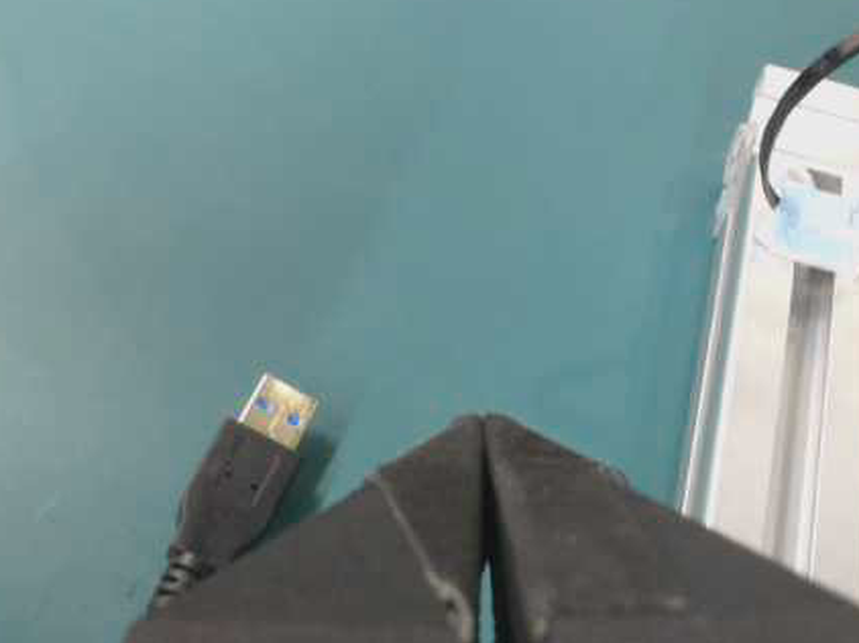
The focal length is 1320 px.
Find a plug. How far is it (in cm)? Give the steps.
Position in the image: (249, 477)
Edge pixels: (192, 478), (270, 521)
Span in pixels = √((270 - 192)² + (521 - 478)²) = 89 px
True span ≈ 1.6 cm
Distance from the camera = focal length · true span / span in pixels = 1320 · 1.6 / 89 = 23.7 cm
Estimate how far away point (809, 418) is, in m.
0.240
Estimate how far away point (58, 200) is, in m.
0.279
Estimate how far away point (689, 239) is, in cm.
29.7
